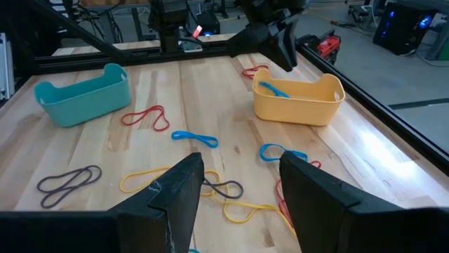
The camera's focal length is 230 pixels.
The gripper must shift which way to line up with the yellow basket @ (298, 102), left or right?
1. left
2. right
2.

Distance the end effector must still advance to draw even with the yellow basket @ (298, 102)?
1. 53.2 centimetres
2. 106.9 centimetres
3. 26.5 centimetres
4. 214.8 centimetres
3.

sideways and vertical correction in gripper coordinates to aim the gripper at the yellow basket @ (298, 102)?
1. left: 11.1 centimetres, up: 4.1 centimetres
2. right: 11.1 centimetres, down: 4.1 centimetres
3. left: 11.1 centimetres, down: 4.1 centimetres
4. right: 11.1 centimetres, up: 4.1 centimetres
2.

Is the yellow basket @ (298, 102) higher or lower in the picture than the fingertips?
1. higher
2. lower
1.

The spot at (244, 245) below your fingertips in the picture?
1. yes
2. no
1.

